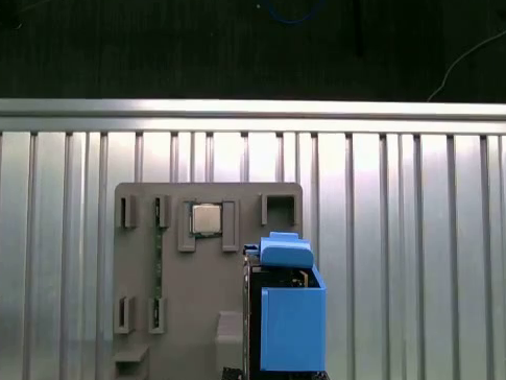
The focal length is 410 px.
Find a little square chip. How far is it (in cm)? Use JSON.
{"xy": [208, 219], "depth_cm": 44.1}
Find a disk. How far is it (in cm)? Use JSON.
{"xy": [291, 313], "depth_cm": 12.4}
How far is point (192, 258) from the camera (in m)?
0.447
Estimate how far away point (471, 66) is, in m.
1.305
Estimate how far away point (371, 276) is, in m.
0.460
